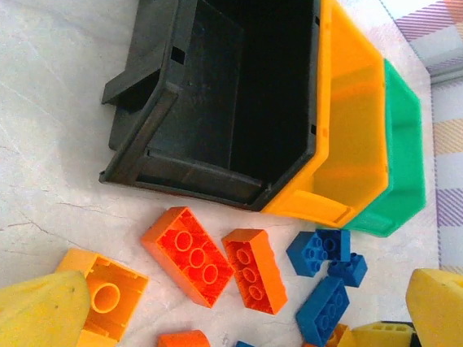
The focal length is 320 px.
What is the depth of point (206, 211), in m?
0.246
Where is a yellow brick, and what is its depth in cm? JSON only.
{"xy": [102, 294], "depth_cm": 15.2}
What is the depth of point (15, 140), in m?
0.163
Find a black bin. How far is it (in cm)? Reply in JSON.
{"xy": [233, 84], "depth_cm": 27.9}
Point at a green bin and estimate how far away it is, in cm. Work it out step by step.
Location: (399, 157)
Edge pixels: (379, 236), (414, 92)
Apparent size = √((414 − 379)² + (236 − 92)²) = 148 px
True size ≈ 18.3 cm
Depth = focal length × true size / apparent size = 320 × 18.3 / 148 = 39.6 cm
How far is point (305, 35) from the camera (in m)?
0.240
